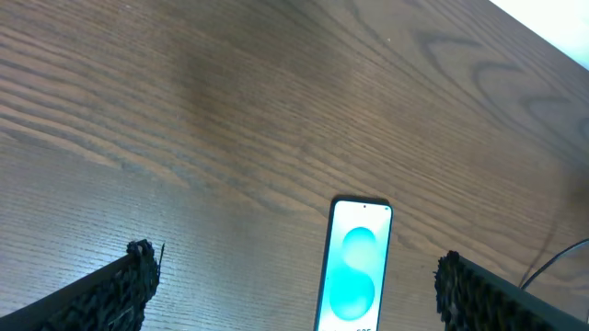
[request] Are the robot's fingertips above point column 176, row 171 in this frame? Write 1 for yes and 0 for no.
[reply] 0
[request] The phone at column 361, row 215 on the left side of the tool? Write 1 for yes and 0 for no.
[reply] 0
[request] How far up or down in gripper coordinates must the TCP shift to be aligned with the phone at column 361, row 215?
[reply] 0.118 metres down
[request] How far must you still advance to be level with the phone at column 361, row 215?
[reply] About 0.196 metres
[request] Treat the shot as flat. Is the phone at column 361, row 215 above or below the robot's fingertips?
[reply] Above
